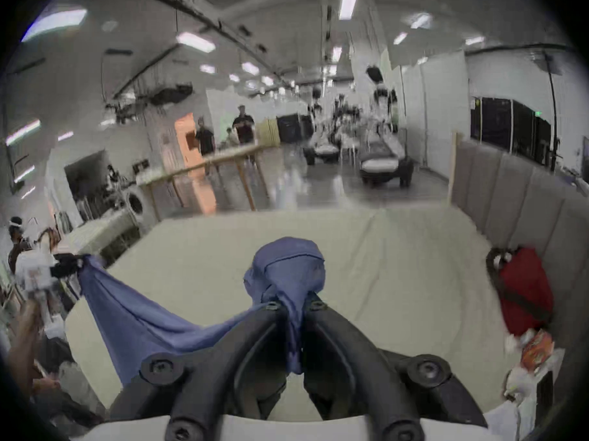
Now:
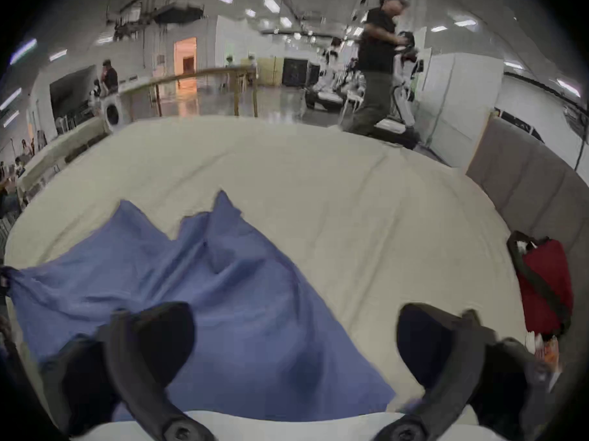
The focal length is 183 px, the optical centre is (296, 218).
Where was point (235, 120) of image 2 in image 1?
[253, 216]
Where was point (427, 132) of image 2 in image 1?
[421, 154]
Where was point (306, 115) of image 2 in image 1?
[309, 172]
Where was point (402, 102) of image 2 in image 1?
[387, 138]
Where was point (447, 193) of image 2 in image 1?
[423, 238]
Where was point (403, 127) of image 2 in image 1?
[396, 161]
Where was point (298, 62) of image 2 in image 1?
[289, 118]
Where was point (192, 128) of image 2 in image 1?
[222, 230]
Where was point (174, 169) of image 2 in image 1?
[224, 273]
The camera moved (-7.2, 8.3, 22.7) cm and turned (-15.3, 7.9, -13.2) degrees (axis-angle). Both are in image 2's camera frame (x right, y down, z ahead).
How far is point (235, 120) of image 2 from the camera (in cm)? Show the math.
Same point in image 1: (253, 216)
Lens distortion: too large to triangulate
Estimated depth ≈ 68.6 cm
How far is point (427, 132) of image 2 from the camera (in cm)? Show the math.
Same point in image 1: (421, 154)
Lens distortion: too large to triangulate
Estimated depth ≈ 230.0 cm
